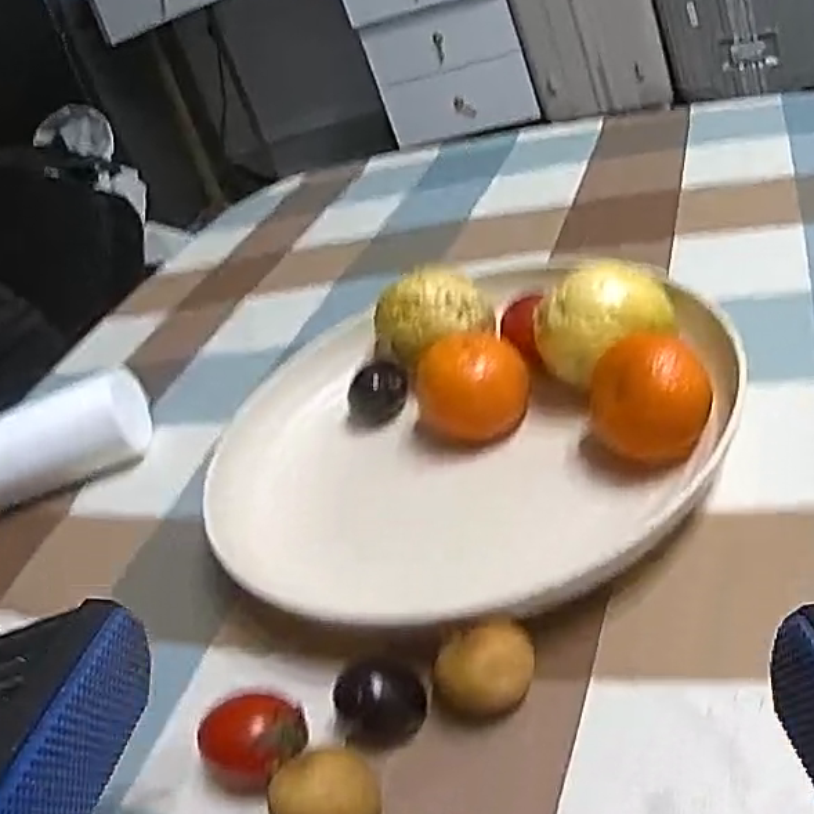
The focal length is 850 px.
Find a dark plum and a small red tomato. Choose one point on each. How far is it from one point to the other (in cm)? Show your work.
Dark plum: pixel (382, 701), depth ≈ 22.1 cm
Small red tomato: pixel (523, 321), depth ≈ 34.2 cm
Offset across the image ≈ 12.2 cm
Depth offset = 34.2 - 22.1 = 12.1 cm
Total distance = √(offset across the image² + depth offset²) = √(12.2² + 12.1²) = 17.2 cm
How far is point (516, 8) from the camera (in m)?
1.866
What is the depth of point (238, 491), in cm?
31.8
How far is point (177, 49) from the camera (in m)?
2.439
